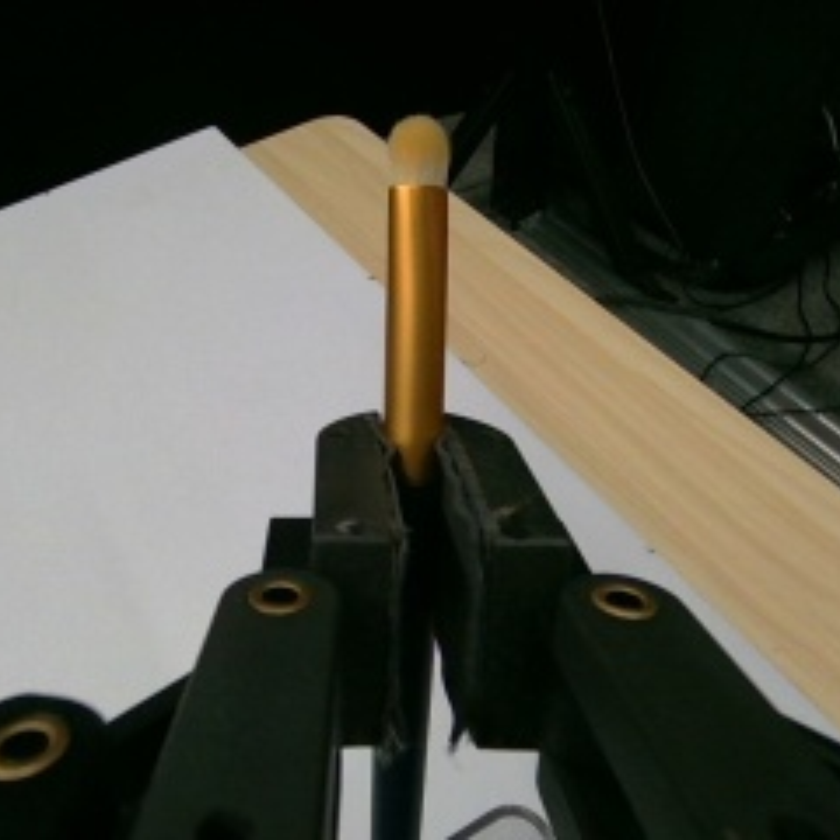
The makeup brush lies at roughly 92mm from the camera.
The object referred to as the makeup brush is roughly 45mm long.
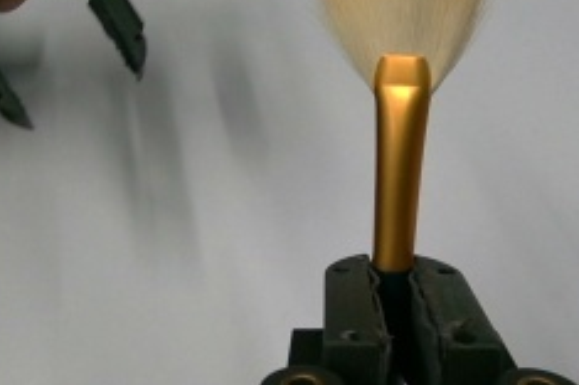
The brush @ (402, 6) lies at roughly 85mm from the camera.
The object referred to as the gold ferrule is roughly 37mm long.
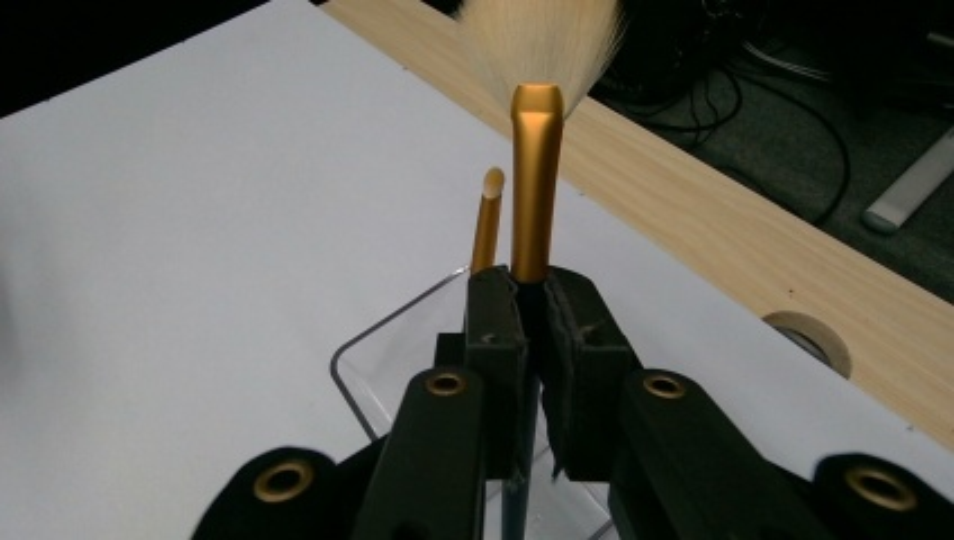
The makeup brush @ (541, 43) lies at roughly 85mm from the camera.
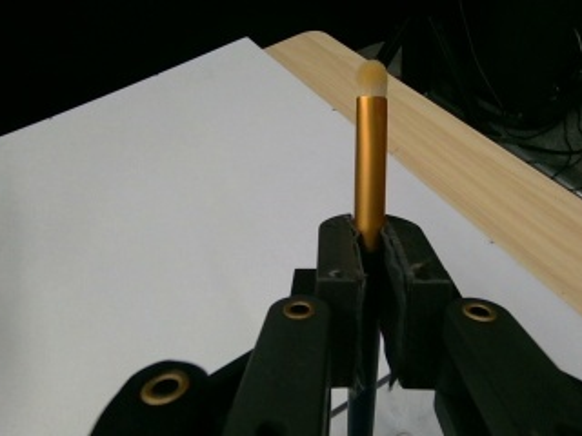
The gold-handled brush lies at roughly 92mm from the camera.
